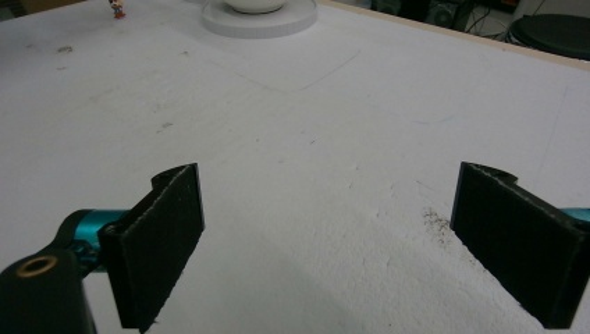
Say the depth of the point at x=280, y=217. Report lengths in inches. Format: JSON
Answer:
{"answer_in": 7.4}
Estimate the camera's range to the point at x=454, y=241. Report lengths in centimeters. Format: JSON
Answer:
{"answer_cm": 17.2}
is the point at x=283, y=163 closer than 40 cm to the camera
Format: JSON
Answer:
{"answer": true}
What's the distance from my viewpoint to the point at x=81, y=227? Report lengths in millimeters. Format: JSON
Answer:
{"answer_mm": 73}
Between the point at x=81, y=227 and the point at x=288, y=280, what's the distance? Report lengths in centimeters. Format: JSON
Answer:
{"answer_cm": 10.8}
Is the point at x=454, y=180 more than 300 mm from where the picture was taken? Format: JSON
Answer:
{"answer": false}
